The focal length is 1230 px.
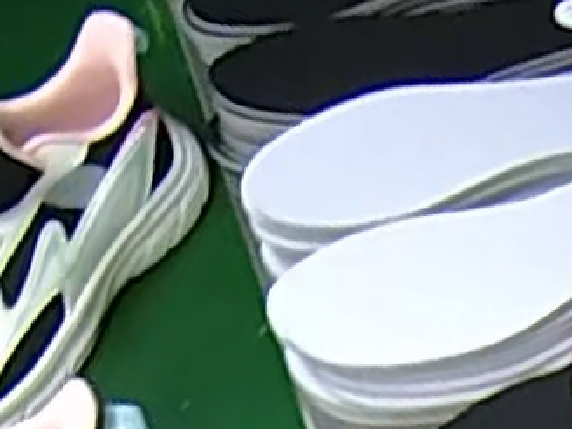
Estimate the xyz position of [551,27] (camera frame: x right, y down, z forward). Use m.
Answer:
(0.151, -0.108, 0.696)

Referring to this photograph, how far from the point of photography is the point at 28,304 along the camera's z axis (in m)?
0.610

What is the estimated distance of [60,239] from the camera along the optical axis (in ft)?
2.024

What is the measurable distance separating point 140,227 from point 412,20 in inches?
7.60

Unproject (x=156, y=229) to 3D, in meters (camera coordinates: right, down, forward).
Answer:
(-0.067, 0.008, 0.667)

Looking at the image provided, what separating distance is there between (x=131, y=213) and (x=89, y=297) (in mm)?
49

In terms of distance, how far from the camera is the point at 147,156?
66.1 cm

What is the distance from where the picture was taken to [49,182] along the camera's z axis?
0.603 meters

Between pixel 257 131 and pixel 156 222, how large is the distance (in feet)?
0.234

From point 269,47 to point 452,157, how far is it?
15.3 cm

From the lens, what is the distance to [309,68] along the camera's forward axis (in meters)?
0.698

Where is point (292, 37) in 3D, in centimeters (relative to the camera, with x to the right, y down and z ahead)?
(0.4, -9.8, 70.2)

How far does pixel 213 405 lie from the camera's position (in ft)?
2.001

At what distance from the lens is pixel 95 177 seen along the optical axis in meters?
0.627

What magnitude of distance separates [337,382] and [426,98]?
0.529ft

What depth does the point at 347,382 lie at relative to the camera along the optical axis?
525 mm

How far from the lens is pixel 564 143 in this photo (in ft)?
1.934
